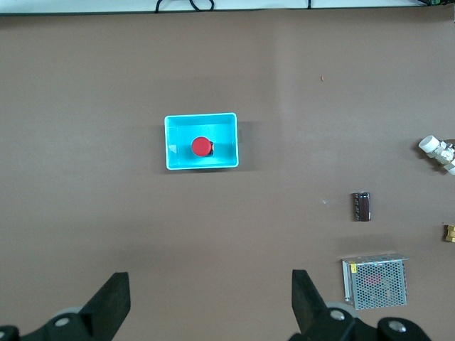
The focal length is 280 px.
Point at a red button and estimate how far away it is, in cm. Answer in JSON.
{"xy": [201, 145], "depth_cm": 53.9}
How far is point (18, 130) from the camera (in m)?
0.625
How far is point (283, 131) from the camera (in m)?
0.614
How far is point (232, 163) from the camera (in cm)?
58.9
